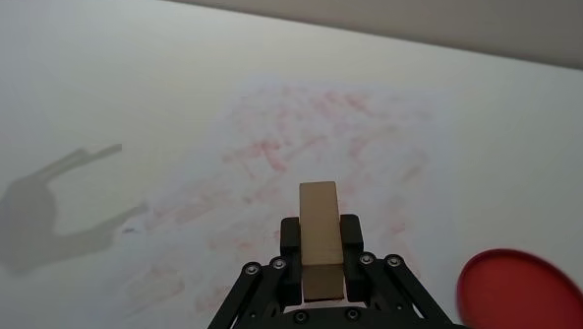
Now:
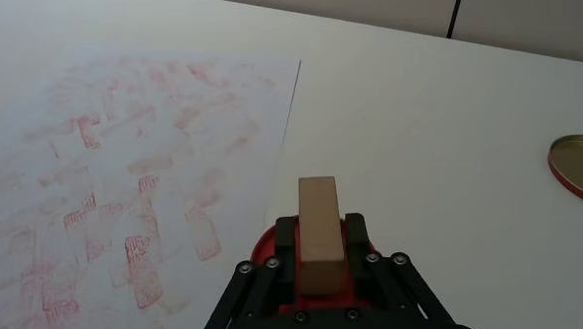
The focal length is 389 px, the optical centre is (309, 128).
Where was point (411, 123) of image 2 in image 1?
[580, 163]
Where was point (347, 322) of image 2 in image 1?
on the gripper
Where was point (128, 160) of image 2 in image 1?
hidden
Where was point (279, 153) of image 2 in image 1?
[452, 185]
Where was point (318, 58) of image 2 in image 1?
[468, 92]
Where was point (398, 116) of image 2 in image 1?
[564, 155]
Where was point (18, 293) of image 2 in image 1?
hidden
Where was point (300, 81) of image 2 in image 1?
[455, 114]
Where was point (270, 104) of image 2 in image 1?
[432, 137]
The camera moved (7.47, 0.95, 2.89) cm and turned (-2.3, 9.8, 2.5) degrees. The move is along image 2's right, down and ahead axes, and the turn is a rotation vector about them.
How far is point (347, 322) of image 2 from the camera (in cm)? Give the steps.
In image 1: it moves with the camera, so can't triangulate
Depth ~ 10.7 cm
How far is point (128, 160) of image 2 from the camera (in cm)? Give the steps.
In image 1: hidden, so can't triangulate
Depth ~ 25.1 cm
